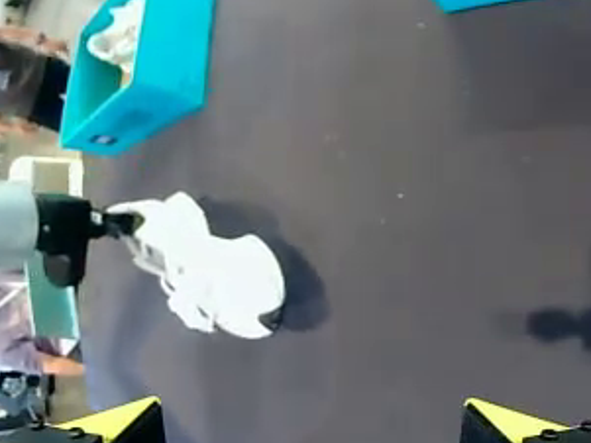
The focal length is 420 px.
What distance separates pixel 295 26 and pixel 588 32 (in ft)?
1.234

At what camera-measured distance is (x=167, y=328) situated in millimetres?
681

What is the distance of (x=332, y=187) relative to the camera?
1.538 ft

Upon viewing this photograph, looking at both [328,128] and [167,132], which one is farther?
[167,132]

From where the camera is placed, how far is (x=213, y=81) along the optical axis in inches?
25.43

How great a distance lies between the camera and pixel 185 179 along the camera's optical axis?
67.2cm

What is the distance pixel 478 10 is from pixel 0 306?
81.83 inches

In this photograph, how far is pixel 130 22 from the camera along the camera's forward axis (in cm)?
69.1

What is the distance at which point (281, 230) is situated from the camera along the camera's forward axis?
1.692 ft

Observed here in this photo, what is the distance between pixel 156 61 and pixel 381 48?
0.347 metres

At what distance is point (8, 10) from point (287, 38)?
356.12 inches

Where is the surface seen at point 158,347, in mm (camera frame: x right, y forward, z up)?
(-255, 706, -229)

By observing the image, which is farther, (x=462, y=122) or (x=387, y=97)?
(x=387, y=97)

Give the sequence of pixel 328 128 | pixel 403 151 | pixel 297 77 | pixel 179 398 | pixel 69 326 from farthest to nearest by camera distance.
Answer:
1. pixel 69 326
2. pixel 179 398
3. pixel 297 77
4. pixel 328 128
5. pixel 403 151

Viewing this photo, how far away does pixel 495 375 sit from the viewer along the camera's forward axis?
1.067 feet

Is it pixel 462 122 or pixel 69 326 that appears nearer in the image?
pixel 462 122

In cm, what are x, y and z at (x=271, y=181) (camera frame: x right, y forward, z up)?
(-3.1, 53.5, 5.2)

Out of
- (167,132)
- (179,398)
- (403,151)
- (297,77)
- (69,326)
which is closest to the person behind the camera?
(403,151)

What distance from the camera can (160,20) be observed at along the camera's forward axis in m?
0.588

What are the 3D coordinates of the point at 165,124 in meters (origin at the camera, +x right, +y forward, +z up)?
(-0.239, 0.725, 0.182)

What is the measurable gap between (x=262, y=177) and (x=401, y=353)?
0.951 ft

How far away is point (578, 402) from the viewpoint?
0.269 meters

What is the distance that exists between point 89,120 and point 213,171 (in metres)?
0.270
